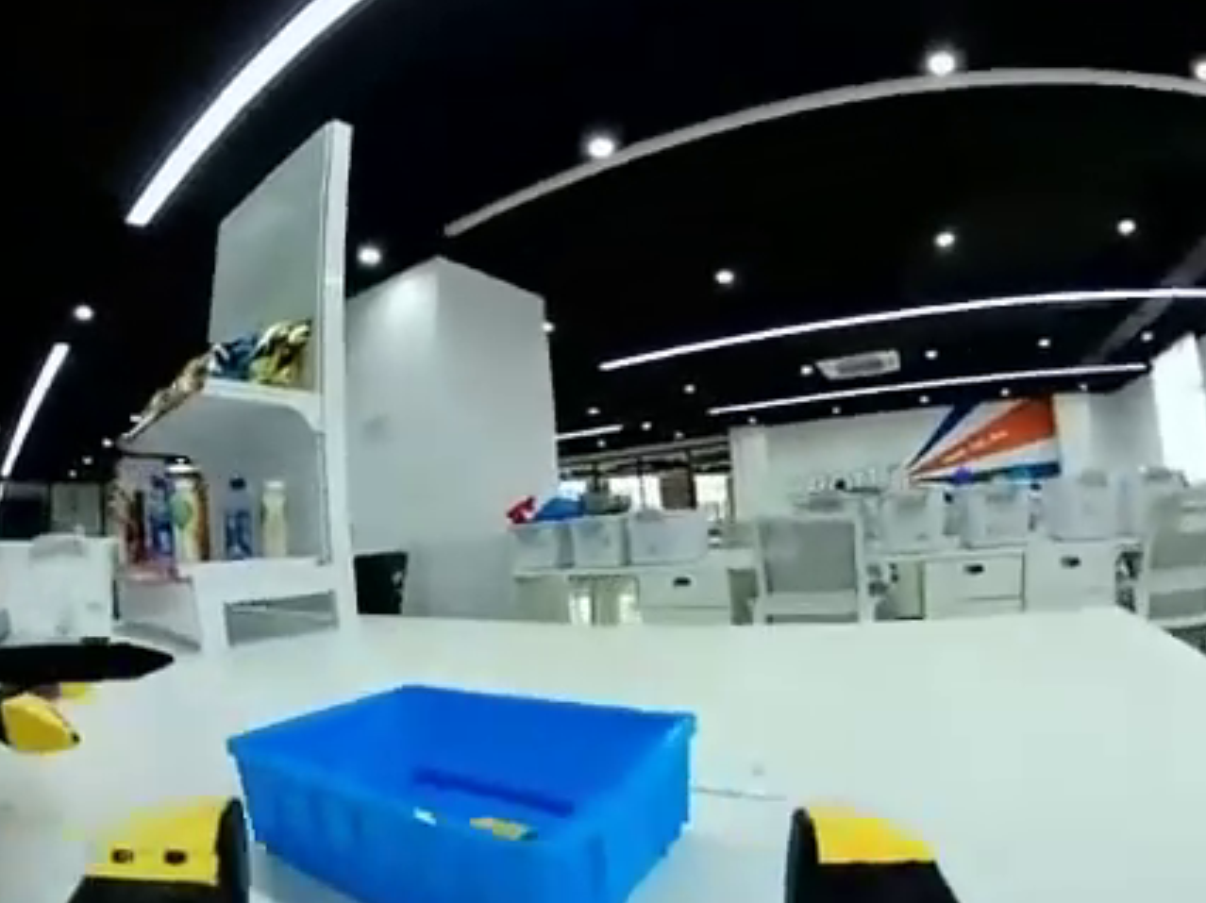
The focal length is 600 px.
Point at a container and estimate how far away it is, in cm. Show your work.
Pixel: (666, 536)
Edges: (629, 537), (706, 537)
Size in pixels = 706 - 629 = 77 px
Real size: about 35.1 cm
Depth = focal length * real size / size in pixels = 600 * 35.1 / 77 = 273.5 cm
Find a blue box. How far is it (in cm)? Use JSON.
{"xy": [527, 893], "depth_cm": 19.1}
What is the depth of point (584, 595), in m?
2.797
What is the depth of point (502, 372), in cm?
353.1
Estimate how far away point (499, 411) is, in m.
3.463
